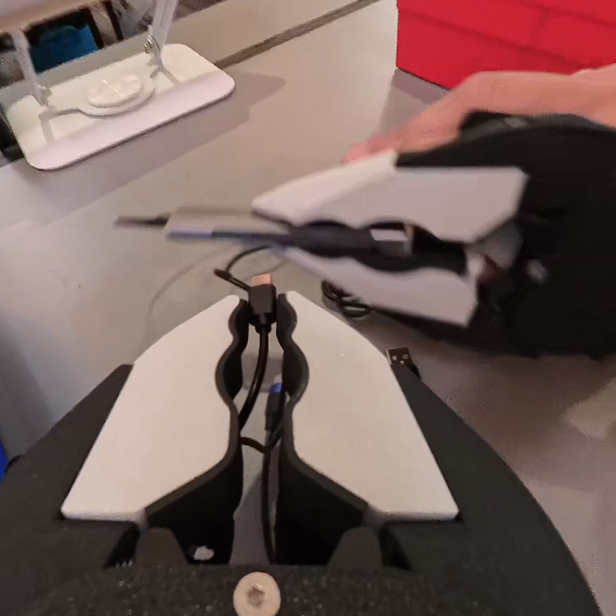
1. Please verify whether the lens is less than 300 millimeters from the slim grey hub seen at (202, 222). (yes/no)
yes
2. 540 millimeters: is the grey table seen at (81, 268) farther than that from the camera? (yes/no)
no
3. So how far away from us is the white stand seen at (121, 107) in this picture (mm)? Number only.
396
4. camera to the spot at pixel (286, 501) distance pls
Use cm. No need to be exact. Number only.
7
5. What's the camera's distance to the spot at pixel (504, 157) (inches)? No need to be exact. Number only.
5
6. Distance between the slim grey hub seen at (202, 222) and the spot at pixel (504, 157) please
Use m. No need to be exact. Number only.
0.12
